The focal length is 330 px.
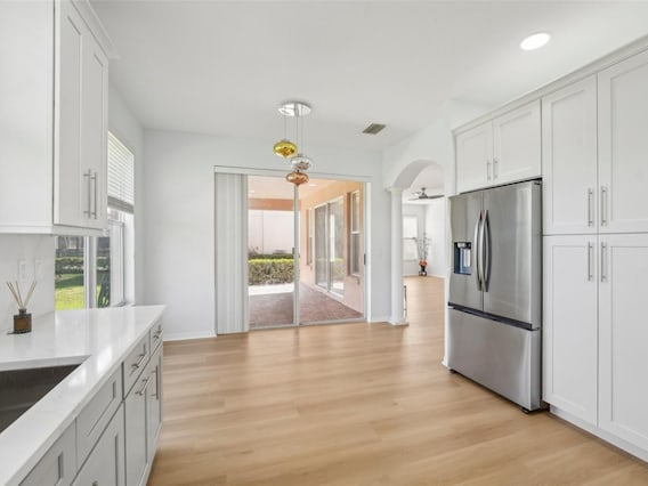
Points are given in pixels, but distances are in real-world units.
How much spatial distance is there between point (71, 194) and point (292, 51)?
193 centimetres

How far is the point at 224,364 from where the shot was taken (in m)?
3.65

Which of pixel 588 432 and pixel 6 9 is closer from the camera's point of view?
pixel 6 9

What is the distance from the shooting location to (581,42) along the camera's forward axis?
8.23 ft

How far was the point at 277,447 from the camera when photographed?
2187 mm

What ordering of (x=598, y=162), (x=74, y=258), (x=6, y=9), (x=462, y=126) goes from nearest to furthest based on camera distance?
(x=6, y=9), (x=598, y=162), (x=74, y=258), (x=462, y=126)

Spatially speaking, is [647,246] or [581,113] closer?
[647,246]

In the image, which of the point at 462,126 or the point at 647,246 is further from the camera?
the point at 462,126

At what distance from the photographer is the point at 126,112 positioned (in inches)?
142

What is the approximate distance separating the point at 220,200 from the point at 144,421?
11.7 feet

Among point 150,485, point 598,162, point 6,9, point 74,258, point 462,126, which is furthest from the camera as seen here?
point 462,126

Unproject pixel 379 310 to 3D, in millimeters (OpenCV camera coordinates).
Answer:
(946, 1159, 5541)

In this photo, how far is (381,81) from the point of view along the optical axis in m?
3.11

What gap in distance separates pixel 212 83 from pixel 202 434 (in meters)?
3.03

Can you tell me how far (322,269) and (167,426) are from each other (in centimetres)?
579

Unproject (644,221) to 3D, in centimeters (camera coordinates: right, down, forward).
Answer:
(194, -13, 195)

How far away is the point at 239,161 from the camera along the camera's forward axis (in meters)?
4.81

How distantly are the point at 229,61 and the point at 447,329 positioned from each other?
3358 mm

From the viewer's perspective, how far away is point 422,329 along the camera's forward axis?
201 inches

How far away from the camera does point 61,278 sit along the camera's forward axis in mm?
2360

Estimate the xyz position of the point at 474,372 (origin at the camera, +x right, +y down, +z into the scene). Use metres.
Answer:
(1.44, 1.24, 3.10)

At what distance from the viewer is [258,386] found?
3.11 meters

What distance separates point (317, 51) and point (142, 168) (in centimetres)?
295
